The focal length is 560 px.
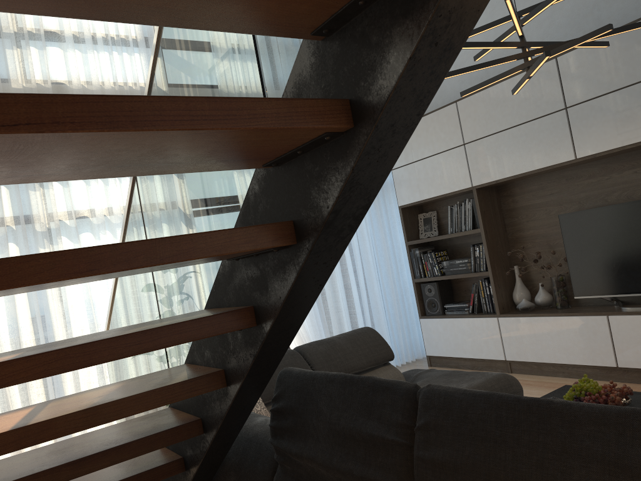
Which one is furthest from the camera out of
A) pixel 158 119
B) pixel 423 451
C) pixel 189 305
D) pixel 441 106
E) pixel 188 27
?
pixel 441 106

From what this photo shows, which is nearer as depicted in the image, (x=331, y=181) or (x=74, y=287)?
(x=331, y=181)

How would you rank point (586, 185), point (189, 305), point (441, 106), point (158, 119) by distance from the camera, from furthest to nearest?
point (441, 106)
point (586, 185)
point (189, 305)
point (158, 119)

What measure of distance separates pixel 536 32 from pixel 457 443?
442 cm

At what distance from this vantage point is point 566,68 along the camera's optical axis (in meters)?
4.12

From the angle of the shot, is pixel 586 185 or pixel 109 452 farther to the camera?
pixel 586 185

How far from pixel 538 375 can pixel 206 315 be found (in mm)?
4100

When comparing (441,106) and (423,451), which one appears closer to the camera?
(423,451)

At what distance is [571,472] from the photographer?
0.89m

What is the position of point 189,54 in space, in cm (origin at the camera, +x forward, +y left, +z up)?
(159, 38, 53)

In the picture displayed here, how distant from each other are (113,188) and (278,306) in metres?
3.66

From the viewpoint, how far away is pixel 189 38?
1.58m

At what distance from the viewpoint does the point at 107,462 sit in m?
1.61

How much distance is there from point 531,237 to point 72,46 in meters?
4.20

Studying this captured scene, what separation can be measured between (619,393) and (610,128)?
2.08 meters

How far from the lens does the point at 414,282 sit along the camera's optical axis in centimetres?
577

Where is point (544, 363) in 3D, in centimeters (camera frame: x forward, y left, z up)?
(462, -187, -102)

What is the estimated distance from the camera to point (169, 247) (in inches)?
39.9

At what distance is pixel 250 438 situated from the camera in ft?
6.29

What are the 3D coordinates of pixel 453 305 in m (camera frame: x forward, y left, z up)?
(5.48, -1.31, -0.65)

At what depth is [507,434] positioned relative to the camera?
1007 mm

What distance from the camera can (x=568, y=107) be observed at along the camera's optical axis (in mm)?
4168

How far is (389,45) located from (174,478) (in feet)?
6.07
